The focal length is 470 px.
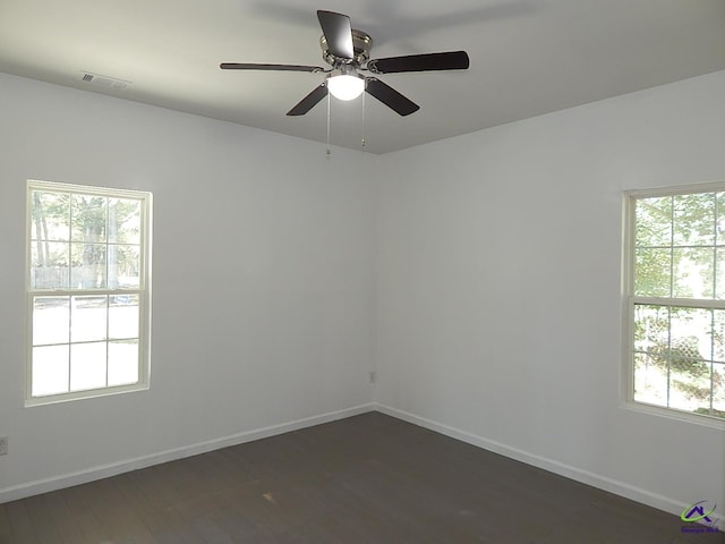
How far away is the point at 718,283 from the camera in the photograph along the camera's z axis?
304 cm

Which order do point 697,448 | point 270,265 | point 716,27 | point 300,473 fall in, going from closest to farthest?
point 716,27 → point 697,448 → point 300,473 → point 270,265

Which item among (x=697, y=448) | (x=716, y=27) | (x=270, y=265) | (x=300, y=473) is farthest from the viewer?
(x=270, y=265)

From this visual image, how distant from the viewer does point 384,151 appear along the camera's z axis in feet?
16.6

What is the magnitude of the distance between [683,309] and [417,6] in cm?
261

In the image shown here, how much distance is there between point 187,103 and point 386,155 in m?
2.21

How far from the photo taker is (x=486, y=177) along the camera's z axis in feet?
13.9

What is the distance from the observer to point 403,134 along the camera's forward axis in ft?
14.4

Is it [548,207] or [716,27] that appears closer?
[716,27]

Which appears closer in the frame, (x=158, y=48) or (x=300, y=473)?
(x=158, y=48)

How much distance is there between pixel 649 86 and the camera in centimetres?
320

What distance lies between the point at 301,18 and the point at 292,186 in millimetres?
2294

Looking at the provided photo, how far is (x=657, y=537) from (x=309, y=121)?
151 inches

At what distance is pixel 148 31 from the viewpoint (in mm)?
2490

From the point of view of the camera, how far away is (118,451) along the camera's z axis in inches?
141

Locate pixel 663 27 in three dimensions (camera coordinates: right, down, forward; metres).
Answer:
(1.53, -1.24, 2.41)

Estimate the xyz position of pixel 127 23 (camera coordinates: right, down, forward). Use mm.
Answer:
(-1196, -1265, 2410)

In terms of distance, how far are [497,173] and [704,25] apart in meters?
1.88

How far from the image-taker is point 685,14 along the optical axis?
2279mm

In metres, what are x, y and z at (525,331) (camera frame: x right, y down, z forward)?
(1.35, 0.49, 3.94)

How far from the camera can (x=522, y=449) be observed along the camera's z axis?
3.93 metres

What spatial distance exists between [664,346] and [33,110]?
15.1ft

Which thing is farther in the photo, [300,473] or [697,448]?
[300,473]
